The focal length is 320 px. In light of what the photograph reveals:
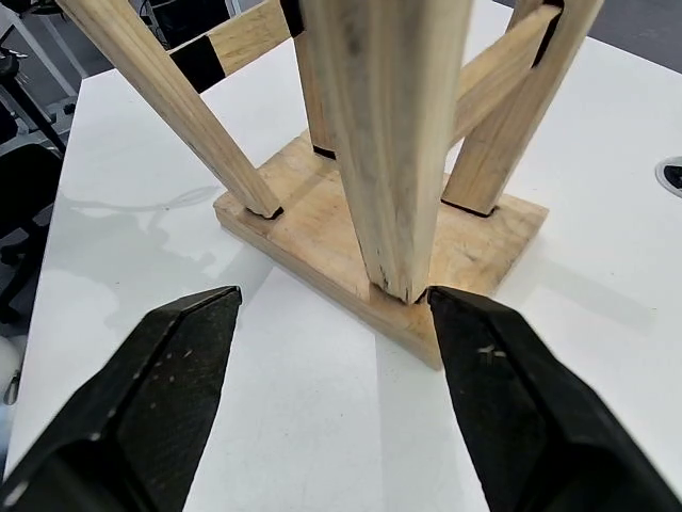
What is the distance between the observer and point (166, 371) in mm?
67

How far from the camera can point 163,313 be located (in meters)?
0.074

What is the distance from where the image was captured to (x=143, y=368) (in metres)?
0.067

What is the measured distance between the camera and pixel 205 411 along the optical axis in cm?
7.9

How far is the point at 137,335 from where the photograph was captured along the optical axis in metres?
0.070

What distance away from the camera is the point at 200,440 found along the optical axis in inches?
3.14
